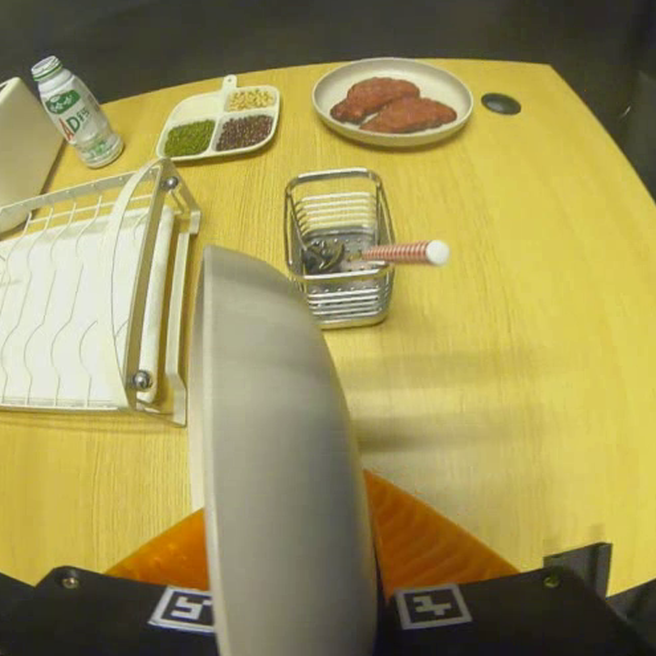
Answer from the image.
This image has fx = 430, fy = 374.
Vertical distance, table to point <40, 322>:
18 millimeters.
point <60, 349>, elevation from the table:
15 millimeters.
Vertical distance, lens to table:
327 millimeters.
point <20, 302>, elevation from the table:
21 millimeters.
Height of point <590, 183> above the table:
0 millimeters.
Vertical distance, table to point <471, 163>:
0 millimeters.
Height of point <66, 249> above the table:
25 millimeters.
